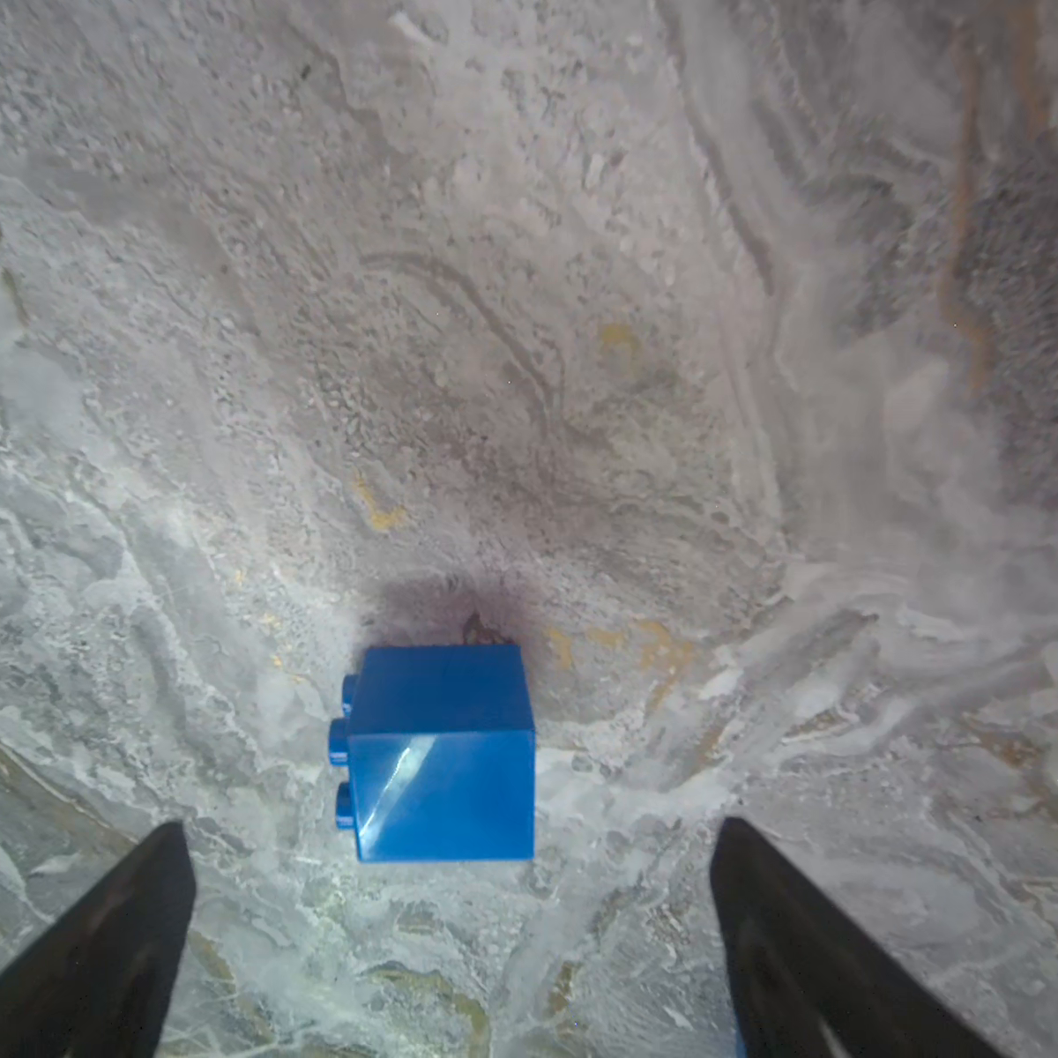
[INFO] blue lego pixel: 443,756
